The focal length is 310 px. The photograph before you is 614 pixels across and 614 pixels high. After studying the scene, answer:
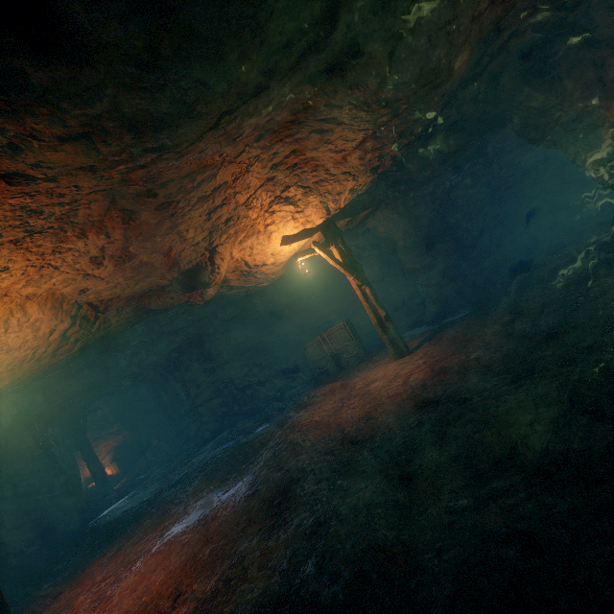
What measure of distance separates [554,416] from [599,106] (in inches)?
321

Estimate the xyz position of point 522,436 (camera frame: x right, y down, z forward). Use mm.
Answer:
(2210, 1324, 3150)

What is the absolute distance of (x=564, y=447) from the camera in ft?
8.96

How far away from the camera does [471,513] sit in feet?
8.60

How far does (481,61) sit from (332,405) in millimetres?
8452

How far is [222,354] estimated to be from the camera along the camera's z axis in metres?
15.7

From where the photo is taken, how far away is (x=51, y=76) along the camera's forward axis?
244cm

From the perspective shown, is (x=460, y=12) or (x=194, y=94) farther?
(x=460, y=12)

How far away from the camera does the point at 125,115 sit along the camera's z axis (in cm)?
314

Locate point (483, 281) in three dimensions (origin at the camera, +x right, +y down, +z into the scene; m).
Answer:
(7.11, -1.03, 12.41)

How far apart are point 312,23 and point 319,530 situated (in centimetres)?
570

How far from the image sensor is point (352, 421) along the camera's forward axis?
6152 millimetres

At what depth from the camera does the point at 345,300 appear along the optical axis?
615 inches

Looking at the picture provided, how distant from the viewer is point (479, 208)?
1493 centimetres

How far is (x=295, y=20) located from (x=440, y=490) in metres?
5.14

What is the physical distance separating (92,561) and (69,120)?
8477 mm

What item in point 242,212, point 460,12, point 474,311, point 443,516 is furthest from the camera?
point 474,311

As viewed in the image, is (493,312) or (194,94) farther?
(493,312)

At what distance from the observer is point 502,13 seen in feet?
16.9

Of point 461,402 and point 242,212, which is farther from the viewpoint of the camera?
point 242,212

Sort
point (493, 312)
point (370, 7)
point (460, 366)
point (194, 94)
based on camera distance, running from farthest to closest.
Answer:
point (493, 312), point (460, 366), point (370, 7), point (194, 94)

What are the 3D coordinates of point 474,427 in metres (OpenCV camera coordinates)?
(2.01, 1.44, 3.68)

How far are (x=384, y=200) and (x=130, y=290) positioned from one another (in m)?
8.69
